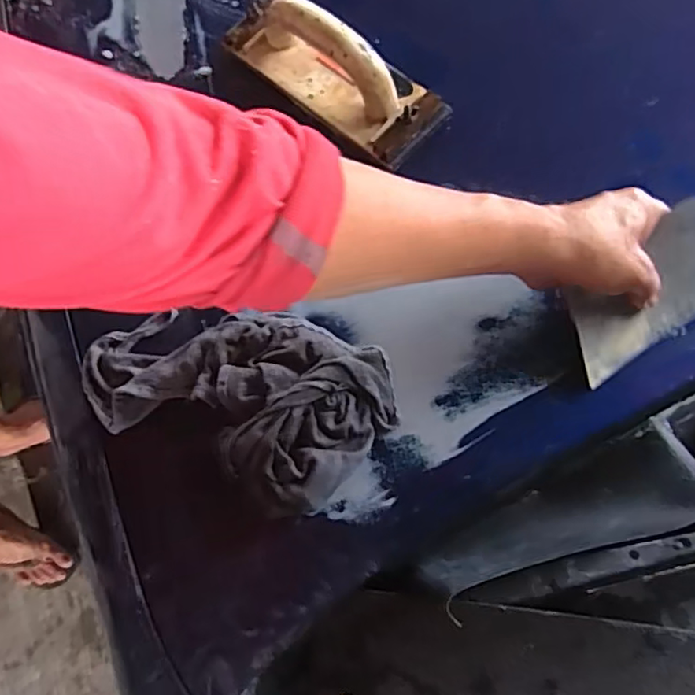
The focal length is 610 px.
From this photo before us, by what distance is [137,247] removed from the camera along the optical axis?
25.7 cm

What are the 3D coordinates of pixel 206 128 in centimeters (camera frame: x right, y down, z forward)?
(-6.7, -10.4, 29.3)

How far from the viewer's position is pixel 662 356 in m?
0.489

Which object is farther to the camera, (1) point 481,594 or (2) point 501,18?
(2) point 501,18

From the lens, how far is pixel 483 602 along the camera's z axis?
0.435 meters

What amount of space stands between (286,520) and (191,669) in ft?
0.415

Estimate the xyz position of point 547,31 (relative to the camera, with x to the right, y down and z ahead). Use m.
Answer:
(0.195, -0.309, 0.592)

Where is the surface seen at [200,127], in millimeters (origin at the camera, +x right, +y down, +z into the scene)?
(-70, -104, 291)

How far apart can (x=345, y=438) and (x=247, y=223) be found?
0.709ft

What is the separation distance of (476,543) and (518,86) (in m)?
0.422

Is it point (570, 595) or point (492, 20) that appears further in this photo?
point (492, 20)

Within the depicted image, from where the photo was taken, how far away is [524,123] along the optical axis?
1.872 feet

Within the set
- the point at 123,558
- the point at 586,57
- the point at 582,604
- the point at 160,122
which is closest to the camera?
the point at 160,122

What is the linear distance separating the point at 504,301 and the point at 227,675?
361 millimetres

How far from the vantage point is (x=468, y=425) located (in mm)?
479

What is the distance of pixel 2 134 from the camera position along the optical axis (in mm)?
202

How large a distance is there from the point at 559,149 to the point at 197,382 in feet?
1.263

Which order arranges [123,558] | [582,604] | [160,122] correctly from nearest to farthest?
[160,122]
[582,604]
[123,558]

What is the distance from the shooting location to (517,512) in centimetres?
48.6

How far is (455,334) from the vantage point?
0.503 metres

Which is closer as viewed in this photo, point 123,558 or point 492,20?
point 123,558

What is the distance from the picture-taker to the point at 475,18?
23.72 inches

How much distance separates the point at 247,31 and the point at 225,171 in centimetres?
38.5
